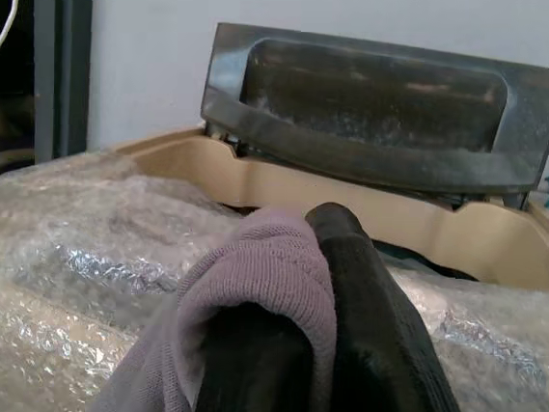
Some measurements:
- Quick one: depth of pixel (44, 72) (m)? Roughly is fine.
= 0.77
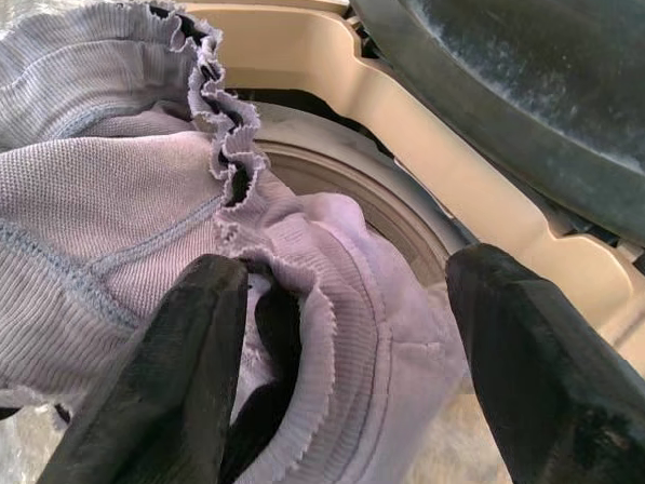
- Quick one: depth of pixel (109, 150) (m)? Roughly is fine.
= 0.12
